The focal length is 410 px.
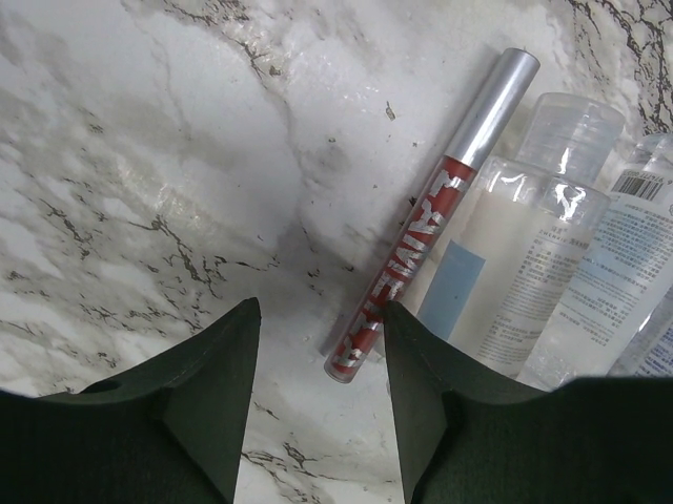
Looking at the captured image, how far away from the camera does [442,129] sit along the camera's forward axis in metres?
0.147

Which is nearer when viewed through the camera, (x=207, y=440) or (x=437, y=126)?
(x=207, y=440)

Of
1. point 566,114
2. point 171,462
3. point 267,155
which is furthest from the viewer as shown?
point 267,155

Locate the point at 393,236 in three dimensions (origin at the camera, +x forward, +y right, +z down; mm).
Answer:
(158, 21, -8)

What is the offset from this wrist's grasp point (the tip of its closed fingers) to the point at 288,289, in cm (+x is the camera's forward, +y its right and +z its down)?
(1.1, -1.3, -0.6)

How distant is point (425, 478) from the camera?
7.9 cm

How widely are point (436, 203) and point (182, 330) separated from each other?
10.7cm

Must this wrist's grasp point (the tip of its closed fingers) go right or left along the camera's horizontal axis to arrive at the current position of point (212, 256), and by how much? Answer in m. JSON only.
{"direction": "left", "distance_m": 0.040}

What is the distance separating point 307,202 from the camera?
15.0 cm

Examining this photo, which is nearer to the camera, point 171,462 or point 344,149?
point 171,462

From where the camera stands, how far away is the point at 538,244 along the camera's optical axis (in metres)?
0.122

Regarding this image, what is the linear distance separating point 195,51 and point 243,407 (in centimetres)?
11.2

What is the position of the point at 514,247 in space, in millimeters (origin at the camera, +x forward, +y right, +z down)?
(123, 52, -3)

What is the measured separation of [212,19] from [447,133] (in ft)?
0.285

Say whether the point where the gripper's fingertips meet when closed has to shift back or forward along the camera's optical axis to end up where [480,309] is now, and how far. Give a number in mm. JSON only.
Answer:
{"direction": "back", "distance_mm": 20}

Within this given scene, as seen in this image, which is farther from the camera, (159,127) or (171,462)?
(159,127)

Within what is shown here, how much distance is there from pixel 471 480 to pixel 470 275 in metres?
0.079

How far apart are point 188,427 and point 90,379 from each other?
4.37 inches

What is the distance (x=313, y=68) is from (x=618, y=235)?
0.386ft

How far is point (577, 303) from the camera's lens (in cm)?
14.4

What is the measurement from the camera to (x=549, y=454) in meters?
0.040

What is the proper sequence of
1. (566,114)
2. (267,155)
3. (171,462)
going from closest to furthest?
(171,462), (566,114), (267,155)

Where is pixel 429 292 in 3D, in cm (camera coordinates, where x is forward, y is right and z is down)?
(14.3, 3.1, 1.2)

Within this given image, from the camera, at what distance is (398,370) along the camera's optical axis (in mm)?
112

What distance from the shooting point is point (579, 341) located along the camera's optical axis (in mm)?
145

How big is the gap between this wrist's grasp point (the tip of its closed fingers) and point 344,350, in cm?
2.4

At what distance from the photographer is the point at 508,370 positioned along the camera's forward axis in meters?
0.135
